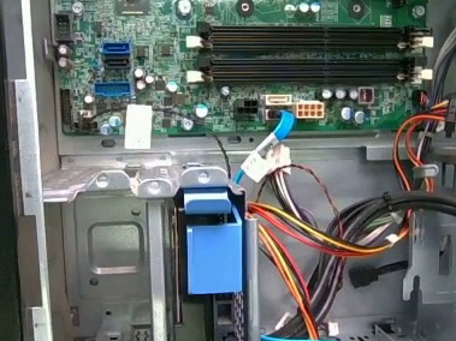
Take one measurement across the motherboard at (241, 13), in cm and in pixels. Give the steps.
True span ≈ 24.4 cm
Edges: (54, 13), (425, 13)
Span in the image = 425 − 54 = 371 px
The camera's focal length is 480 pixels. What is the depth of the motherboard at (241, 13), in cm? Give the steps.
Distance = focal length × true span ÷ span in the image = 480 × 24.4 ÷ 371 = 31.6 cm
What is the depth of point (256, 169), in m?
0.269
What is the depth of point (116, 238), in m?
0.332
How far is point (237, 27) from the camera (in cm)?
30.5
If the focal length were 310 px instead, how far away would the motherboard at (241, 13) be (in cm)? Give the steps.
Distance = focal length × true span ÷ span in the image = 310 × 24.4 ÷ 371 = 20.4 cm
